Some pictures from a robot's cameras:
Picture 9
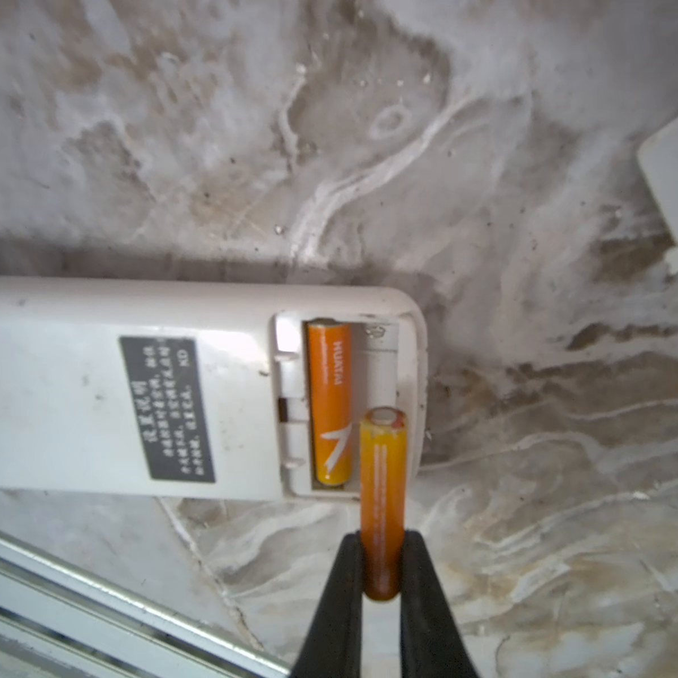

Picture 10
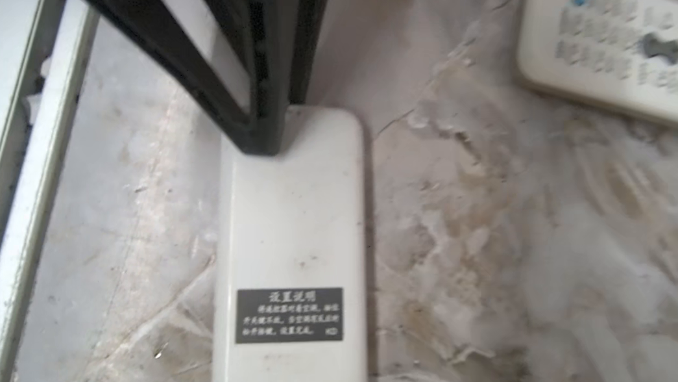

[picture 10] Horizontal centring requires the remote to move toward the left.
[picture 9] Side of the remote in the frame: left.
